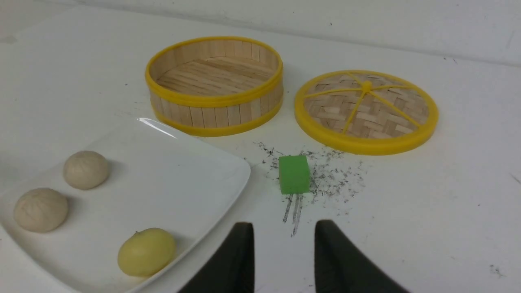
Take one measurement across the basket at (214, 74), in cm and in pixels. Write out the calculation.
Physical span ≈ 20.2 cm
Opposite edges: (149, 89), (282, 83)
Apparent span = √((282 − 149)² + (89 − 83)²) = 133 px
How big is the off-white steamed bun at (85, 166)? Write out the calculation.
Physical span ≈ 5.0 cm
Opposite edges: (85, 150), (85, 189)
Apparent span = 189 − 150 = 39 px
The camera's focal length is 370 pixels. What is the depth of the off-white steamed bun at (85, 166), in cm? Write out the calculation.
Distance from the camera = focal length × physical span / apparent span = 370 × 5.0 / 39 = 47.4 cm
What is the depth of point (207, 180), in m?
0.474
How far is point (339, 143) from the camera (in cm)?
51.9
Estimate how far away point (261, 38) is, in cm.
83.7
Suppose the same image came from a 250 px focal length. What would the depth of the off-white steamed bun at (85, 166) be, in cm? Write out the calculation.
Distance from the camera = focal length × physical span / apparent span = 250 × 5.0 / 39 = 32.1 cm
